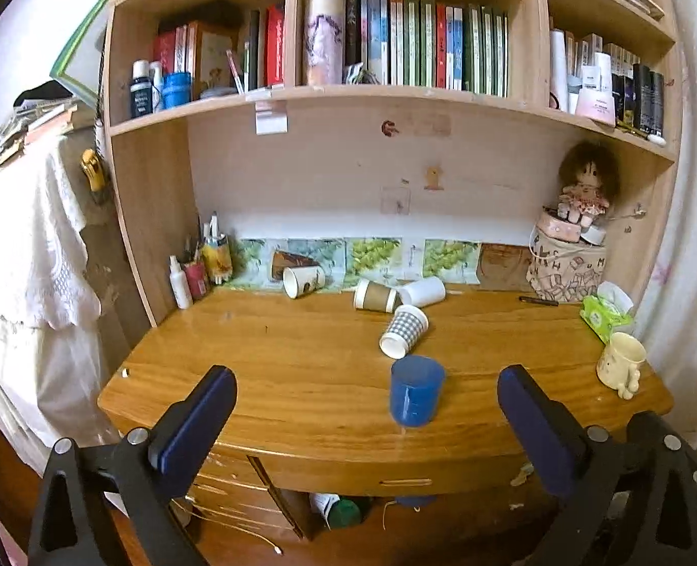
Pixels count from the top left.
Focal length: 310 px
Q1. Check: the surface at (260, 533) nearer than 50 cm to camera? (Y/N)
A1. N

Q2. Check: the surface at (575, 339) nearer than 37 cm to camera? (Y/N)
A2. N

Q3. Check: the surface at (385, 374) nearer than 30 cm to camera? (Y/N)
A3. N

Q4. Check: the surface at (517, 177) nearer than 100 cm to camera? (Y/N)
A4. Y

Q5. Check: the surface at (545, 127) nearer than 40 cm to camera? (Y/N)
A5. N

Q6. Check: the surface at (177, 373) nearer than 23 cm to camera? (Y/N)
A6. N

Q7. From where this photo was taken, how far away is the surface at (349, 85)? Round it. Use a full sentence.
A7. The surface at (349, 85) lies at roughly 38 cm from the camera.

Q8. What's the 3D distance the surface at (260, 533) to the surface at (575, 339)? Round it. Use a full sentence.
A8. From the surface at (260, 533) to the surface at (575, 339) it is 106 cm.

